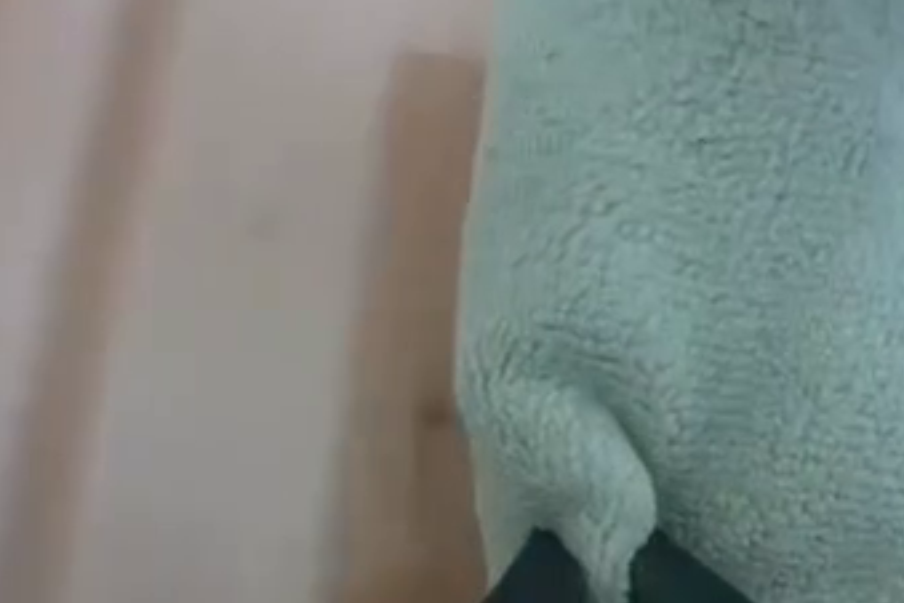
wrist cam says up or down from the tool axis for the sage-green microfiber towel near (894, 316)? Use a full sentence.
Answer: To be aimed dead at the sage-green microfiber towel, I should move in my camera view up.
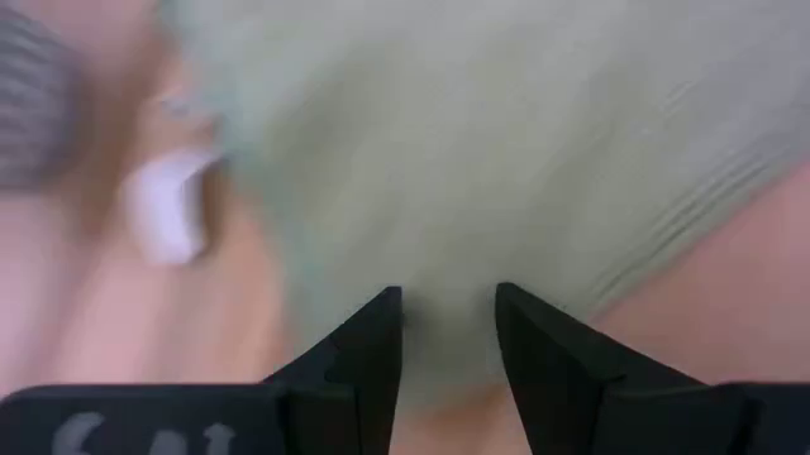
wrist cam says up or down from the tool axis for the sage green towel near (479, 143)? Use a full sentence.
Answer: To be aimed dead at the sage green towel, I should move in my camera view up.
